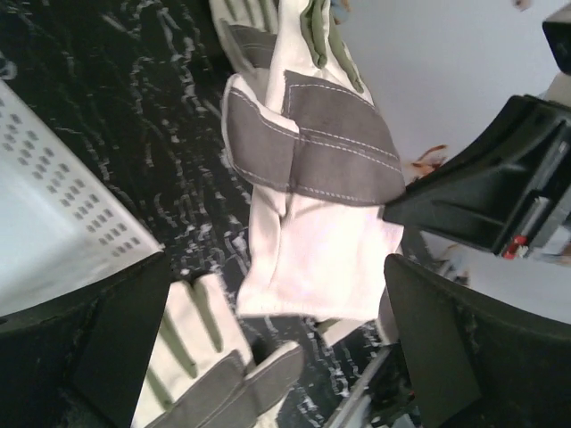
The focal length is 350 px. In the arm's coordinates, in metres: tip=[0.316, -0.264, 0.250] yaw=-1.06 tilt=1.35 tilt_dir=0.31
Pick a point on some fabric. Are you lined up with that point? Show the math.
Fabric: at (306, 134)
Going straight down, the gripper lands at: (108, 314)
Gap right in the image: about 0.038 m
Gap up in the image: about 0.093 m
Image right, in the arm's axes = (cos(yaw), sin(yaw)) = (cos(-1.06), sin(-1.06)) = (0.489, -0.872)
Image up, in the arm's axes = (-sin(yaw), cos(yaw)) = (0.872, 0.489)
Move = gap right * image right + gap up * image up = 0.038 * (0.489, -0.872) + 0.093 * (0.872, 0.489) = (0.100, 0.012) m
Target = tip + move = (0.316, -0.264) + (0.100, 0.012) = (0.416, -0.252) m
Distance to move = sqrt(0.100^2 + 0.012^2) = 0.101 m
Lined up (within 0.02 m)? 0.101 >= 0.02, so no
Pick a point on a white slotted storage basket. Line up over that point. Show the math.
White slotted storage basket: at (68, 235)
Going straight down, the gripper lands at: (108, 314)
Gap right in the image: about -0.047 m
Gap up in the image: about 0.063 m
Image right, in the arm's axes = (cos(yaw), sin(yaw)) = (cos(-1.06), sin(-1.06)) = (0.489, -0.872)
Image up, in the arm's axes = (-sin(yaw), cos(yaw)) = (0.872, 0.489)
Move = gap right * image right + gap up * image up = -0.047 * (0.489, -0.872) + 0.063 * (0.872, 0.489) = (0.032, 0.072) m
Target = tip + move = (0.316, -0.264) + (0.032, 0.072) = (0.348, -0.192) m
Distance to move = sqrt(0.032^2 + 0.072^2) = 0.079 m
Lined up to begin with (within 0.02 m)? 0.079 >= 0.02, so no
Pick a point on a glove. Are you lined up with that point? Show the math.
Glove: at (202, 381)
Going straight down, the gripper lands at: (108, 314)
Gap right in the image: about 0.099 m
Gap up in the image: about -0.055 m
Image right, in the arm's axes = (cos(yaw), sin(yaw)) = (cos(-1.06), sin(-1.06)) = (0.489, -0.872)
Image up, in the arm's axes = (-sin(yaw), cos(yaw)) = (0.872, 0.489)
Move = gap right * image right + gap up * image up = 0.099 * (0.489, -0.872) + (-0.055) * (0.872, 0.489) = (0.000, -0.113) m
Target = tip + move = (0.316, -0.264) + (0.000, -0.113) = (0.316, -0.377) m
Distance to move = sqrt(0.000^2 + (-0.113)^2) = 0.113 m
Lined up (within 0.02 m)? 0.113 >= 0.02, so no
